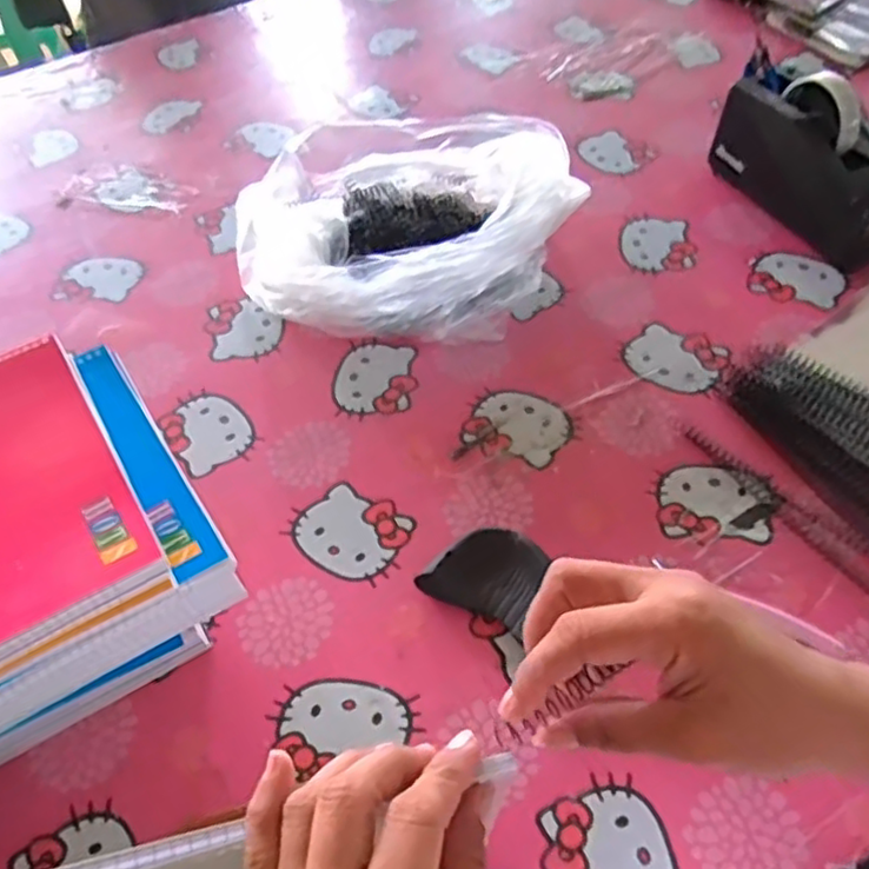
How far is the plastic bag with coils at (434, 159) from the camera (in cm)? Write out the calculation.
Edges: (236, 198), (589, 196)
Real span ≈ 33.4 cm
Span in the image = sqrt((589 - 236)^2 + (198 - 196)^2) = 353 px
Focal length ≈ 740 px
Distance from the camera = focal length * real span / span in the image = 740 * 33.4 / 353 = 70.0 cm
